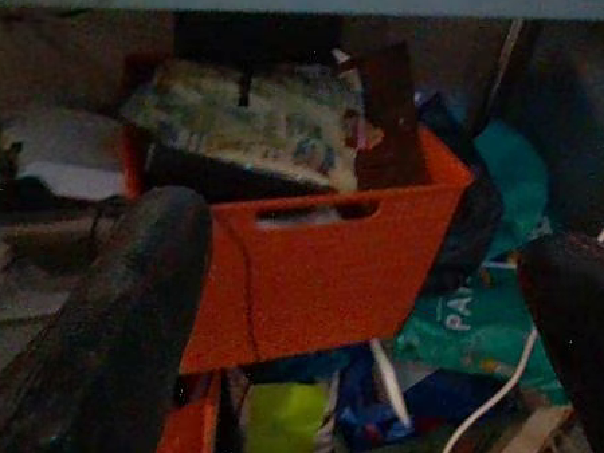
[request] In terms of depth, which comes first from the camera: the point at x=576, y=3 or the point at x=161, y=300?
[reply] the point at x=161, y=300
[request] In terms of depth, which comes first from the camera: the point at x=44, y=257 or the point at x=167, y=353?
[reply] the point at x=167, y=353
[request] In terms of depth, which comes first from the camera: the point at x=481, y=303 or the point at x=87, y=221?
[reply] the point at x=87, y=221
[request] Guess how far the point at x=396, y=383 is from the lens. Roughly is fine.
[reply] approx. 70 centimetres
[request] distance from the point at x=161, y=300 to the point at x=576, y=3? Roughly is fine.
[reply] approx. 46 centimetres
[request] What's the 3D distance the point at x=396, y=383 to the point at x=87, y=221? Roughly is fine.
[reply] approx. 43 centimetres
